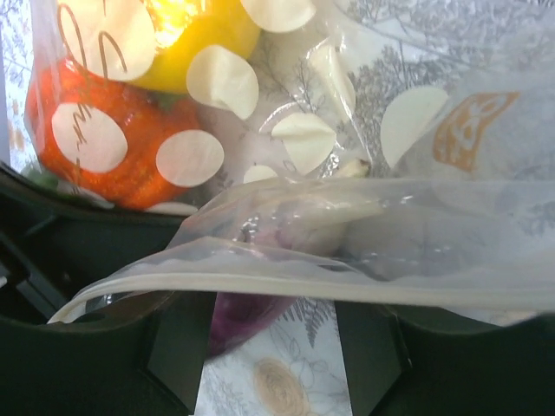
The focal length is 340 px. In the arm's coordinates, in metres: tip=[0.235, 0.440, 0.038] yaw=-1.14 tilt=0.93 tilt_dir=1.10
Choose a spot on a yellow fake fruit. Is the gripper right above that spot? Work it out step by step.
Yellow fake fruit: pixel (187, 25)
Going straight down, the gripper lands at: (302, 245)
Error right in the picture: about -0.013 m
Error up in the picture: about 0.089 m
Picture right, in the arm's axes = (cos(yaw), sin(yaw)) = (cos(-1.14), sin(-1.14)) = (0.418, -0.909)
Picture up, in the arm's axes = (-sin(yaw), cos(yaw)) = (0.909, 0.418)
Move = error right * picture right + error up * picture up = -0.013 * (0.418, -0.909) + 0.089 * (0.909, 0.418) = (0.075, 0.049) m
Goal = tip + move = (0.235, 0.440) + (0.075, 0.049) = (0.310, 0.489) m
Length of the move = sqrt(0.075^2 + 0.049^2) = 0.090 m
Lined up (within 0.02 m)? 0.090 >= 0.02, so no
